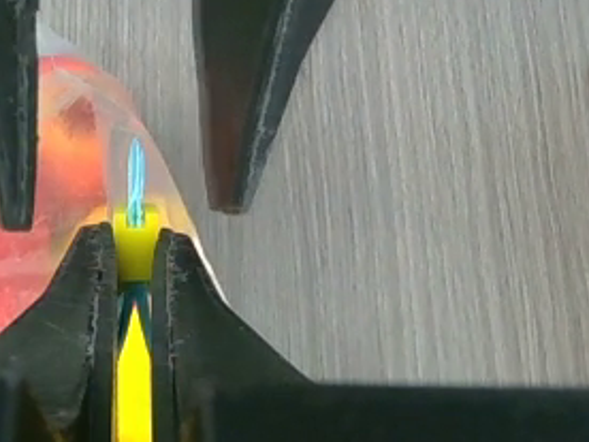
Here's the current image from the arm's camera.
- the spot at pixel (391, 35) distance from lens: 50 centimeters
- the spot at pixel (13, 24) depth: 12 centimeters
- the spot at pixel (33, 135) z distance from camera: 14 centimeters
